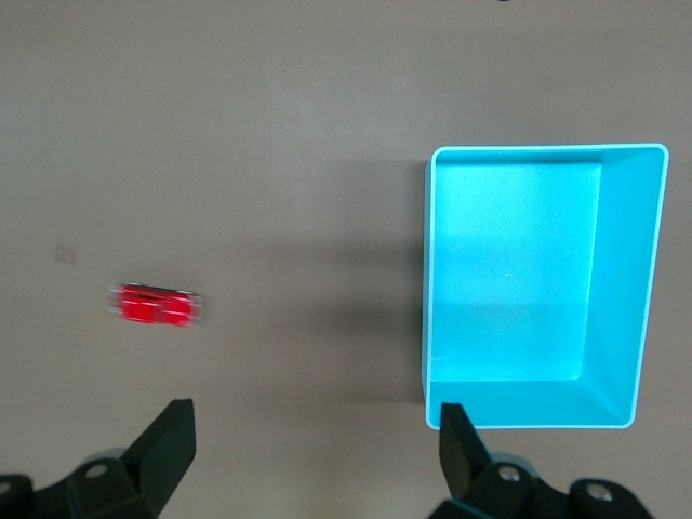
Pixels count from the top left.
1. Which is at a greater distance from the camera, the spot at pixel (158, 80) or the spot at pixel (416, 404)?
The spot at pixel (416, 404).
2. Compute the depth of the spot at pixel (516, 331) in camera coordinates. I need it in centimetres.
56.4cm.
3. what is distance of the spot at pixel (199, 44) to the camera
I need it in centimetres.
50.0cm.
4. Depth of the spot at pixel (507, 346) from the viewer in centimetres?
56.8cm.
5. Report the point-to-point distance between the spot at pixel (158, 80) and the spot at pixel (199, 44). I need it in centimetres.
6.7cm.
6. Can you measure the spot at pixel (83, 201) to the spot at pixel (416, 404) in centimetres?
52.5cm.
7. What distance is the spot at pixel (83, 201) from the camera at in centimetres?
54.2cm.
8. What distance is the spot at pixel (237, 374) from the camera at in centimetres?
58.6cm.
